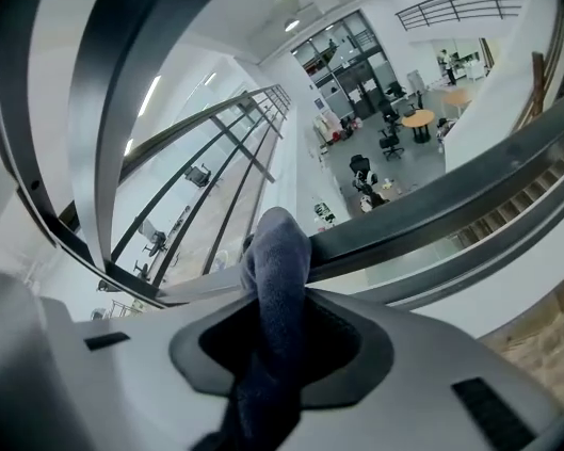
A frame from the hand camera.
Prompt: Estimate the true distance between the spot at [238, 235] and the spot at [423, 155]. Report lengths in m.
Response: About 5.606 m.

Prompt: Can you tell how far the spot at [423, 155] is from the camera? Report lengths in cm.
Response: Its depth is about 362.7 cm.

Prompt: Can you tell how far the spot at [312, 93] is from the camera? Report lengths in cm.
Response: The camera is 571.0 cm from the spot at [312, 93].

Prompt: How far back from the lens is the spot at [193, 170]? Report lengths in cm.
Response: The spot at [193, 170] sits about 452.4 cm away.

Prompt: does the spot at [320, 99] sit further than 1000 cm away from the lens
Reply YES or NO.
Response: NO

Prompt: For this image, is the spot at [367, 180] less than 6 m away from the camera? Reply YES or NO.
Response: YES

